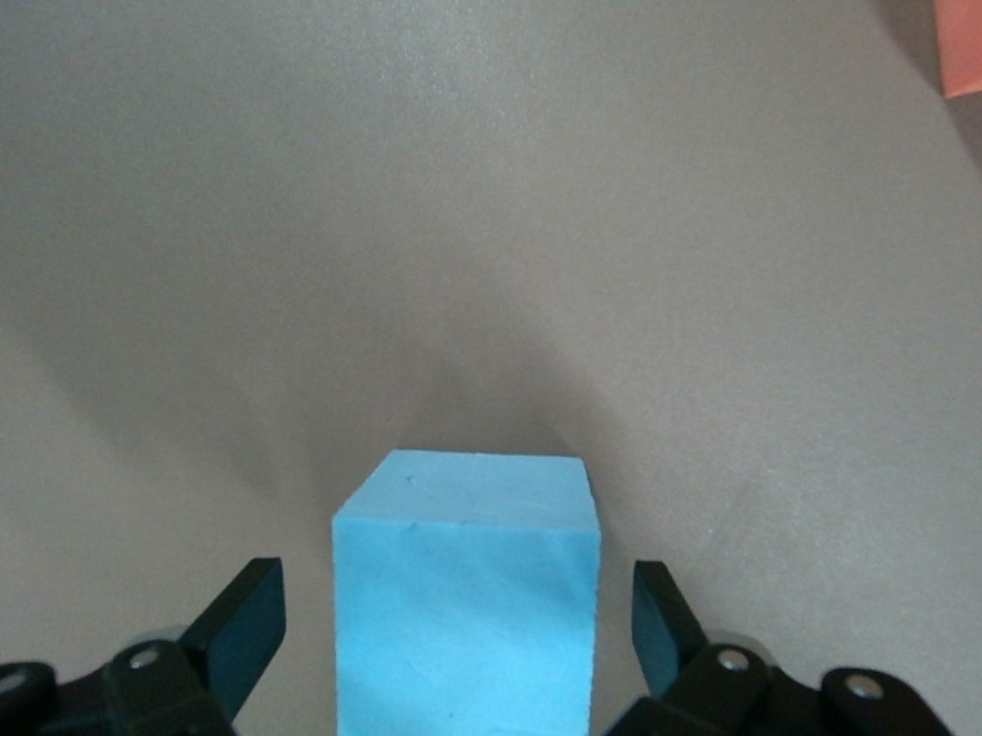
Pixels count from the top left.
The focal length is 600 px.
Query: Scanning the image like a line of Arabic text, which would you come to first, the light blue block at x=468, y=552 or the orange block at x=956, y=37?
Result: the orange block
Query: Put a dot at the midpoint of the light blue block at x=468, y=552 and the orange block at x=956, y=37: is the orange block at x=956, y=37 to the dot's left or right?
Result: right
